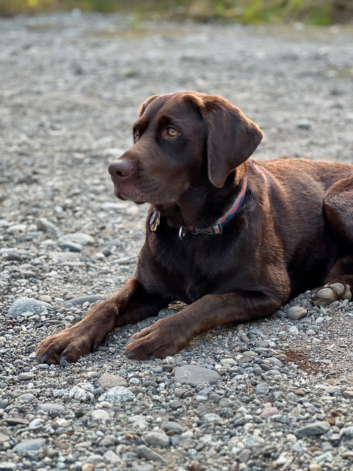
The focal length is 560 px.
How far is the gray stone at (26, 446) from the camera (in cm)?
257.0
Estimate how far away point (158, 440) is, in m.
2.609
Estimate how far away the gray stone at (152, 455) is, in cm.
251.8
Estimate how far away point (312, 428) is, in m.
2.602
